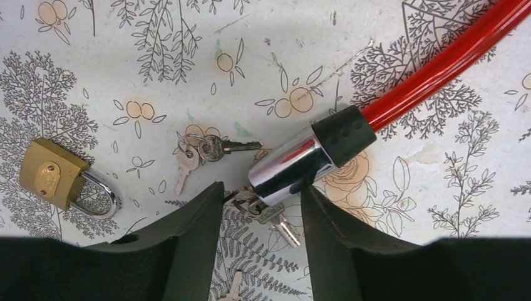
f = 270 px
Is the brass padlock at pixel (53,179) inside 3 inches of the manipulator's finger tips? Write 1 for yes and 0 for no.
0

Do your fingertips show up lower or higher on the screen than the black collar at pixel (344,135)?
lower

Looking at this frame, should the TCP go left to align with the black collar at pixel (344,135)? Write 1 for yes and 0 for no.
0

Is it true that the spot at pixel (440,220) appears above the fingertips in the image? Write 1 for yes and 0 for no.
0

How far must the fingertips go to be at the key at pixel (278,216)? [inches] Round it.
1 inch

